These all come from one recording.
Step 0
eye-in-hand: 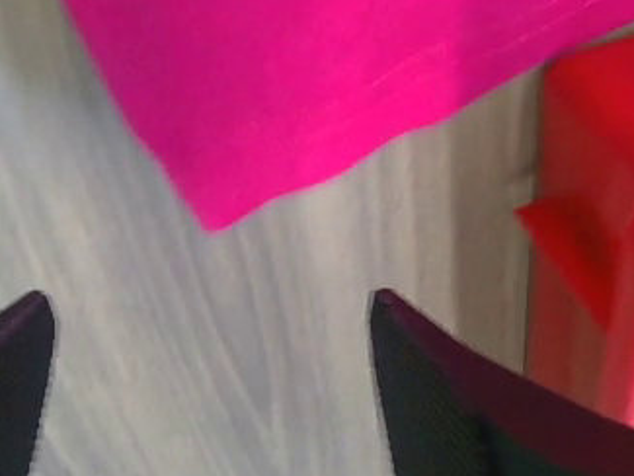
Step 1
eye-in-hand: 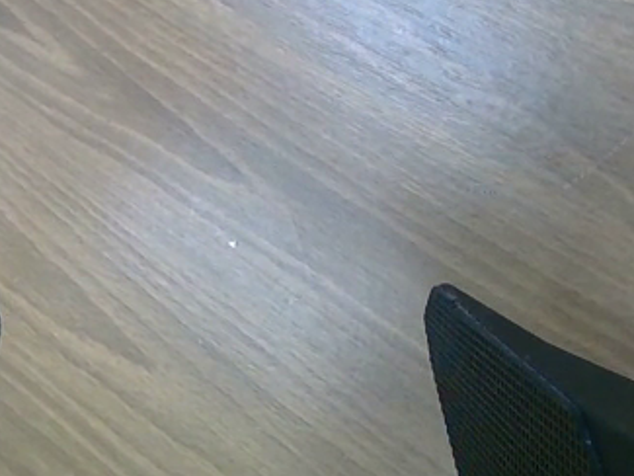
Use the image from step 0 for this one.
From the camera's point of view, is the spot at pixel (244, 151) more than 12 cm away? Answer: Yep.
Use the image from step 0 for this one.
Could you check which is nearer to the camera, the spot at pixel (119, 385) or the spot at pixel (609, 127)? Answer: The spot at pixel (609, 127), by the look of it.
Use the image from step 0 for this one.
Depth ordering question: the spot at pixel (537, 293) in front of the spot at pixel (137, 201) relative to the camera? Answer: Nope.
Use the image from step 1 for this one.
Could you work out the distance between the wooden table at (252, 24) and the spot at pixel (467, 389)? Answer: Roughly 14.3 cm.
